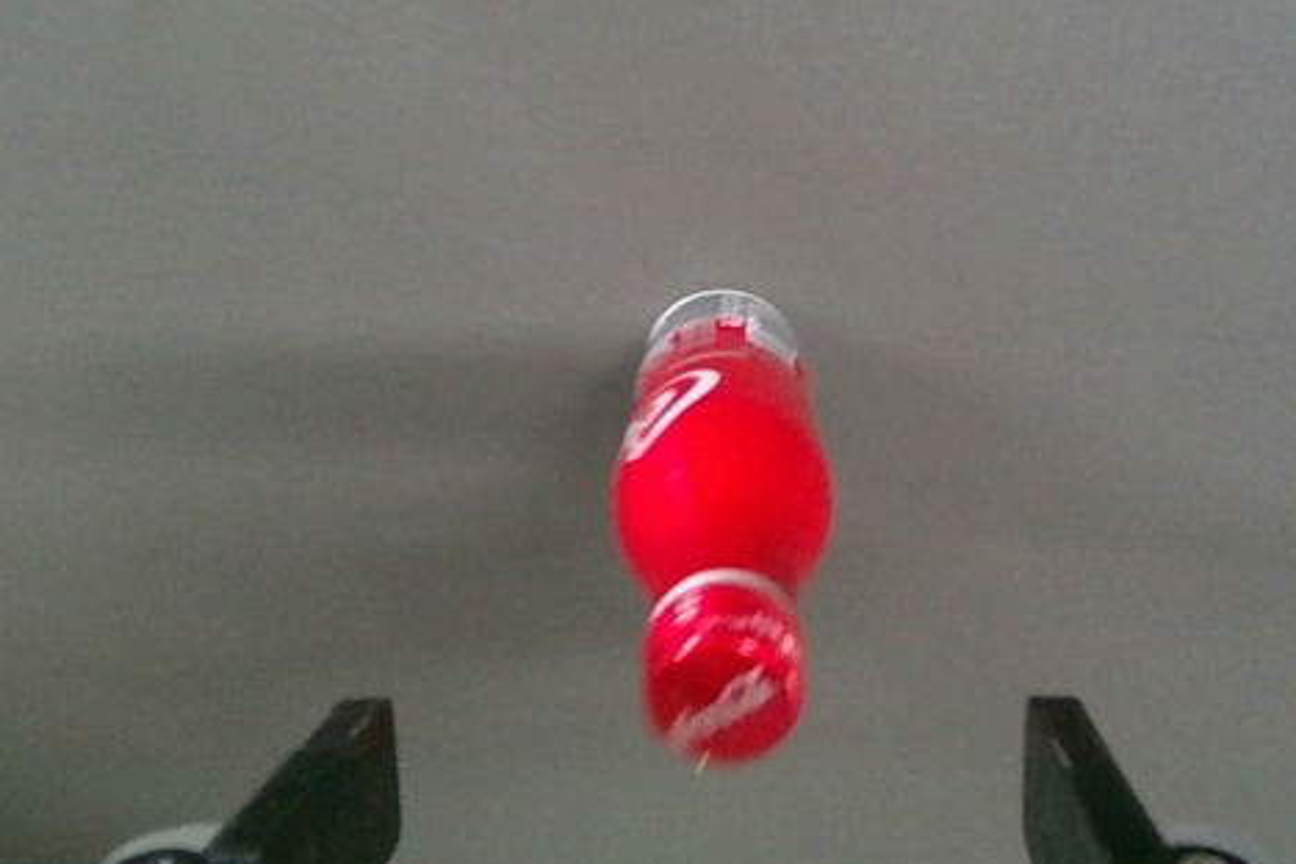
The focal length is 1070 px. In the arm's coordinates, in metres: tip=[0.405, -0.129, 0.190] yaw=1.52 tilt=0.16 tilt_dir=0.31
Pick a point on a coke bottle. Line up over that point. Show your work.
Coke bottle: at (724, 516)
Going straight down, the gripper lands at: (698, 717)
Gap right in the image ≈ 0.004 m
Gap up in the image ≈ 0.010 m
Image right, in the arm's axes = (cos(yaw), sin(yaw)) = (cos(1.52), sin(1.52)) = (0.051, 0.999)
Image up, in the arm's axes = (-sin(yaw), cos(yaw)) = (-0.999, 0.051)
Move = gap right × image right + gap up × image up = 0.004 × (0.051, 0.999) + 0.010 × (-0.999, 0.051) = (-0.010, 0.005) m
Goal = tip + move = (0.405, -0.129) + (-0.010, 0.005) = (0.395, -0.124) m
Distance to move = √((-0.010)² + 0.005²) = 0.011 m
Lined up already (within 0.02 m)? 0.011 < 0.02, so yes
